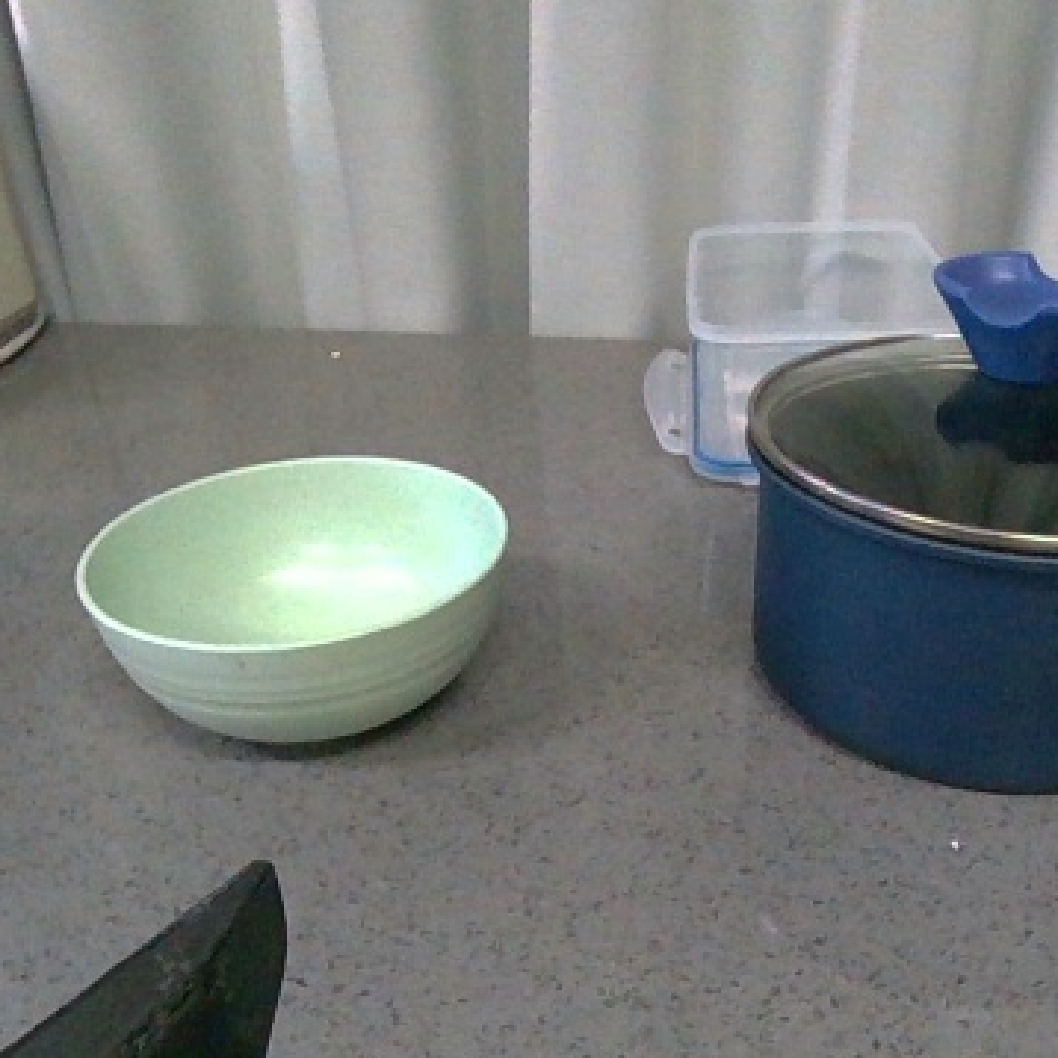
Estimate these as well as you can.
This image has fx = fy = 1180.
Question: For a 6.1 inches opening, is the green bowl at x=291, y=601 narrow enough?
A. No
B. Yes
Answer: B.

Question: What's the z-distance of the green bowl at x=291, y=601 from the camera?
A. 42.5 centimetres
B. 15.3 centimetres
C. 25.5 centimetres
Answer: A.

